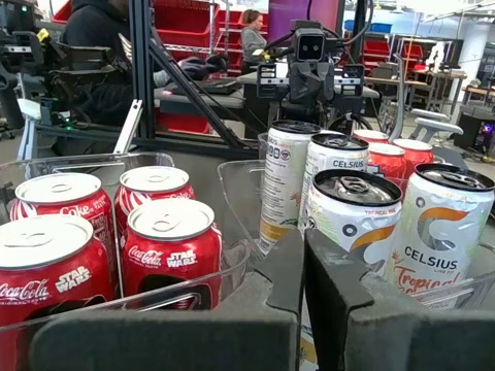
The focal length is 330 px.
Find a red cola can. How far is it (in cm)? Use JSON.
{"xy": [65, 194], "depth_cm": 22.9}
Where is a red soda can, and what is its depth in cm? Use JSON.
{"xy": [419, 155], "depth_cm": 44.1}
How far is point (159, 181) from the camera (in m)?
0.268
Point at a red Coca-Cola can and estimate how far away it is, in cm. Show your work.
Pixel: (151, 183)
Edge pixels: (116, 214), (182, 170)
Apparent span = sqrt((182 - 116)**2 + (214 - 170)**2) = 79 px
Real span ~ 6.6 cm
Depth = focal length * real span / apparent span = 330 * 6.6 / 79 = 27.6 cm
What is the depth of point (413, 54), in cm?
412.6
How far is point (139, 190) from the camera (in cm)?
25.2
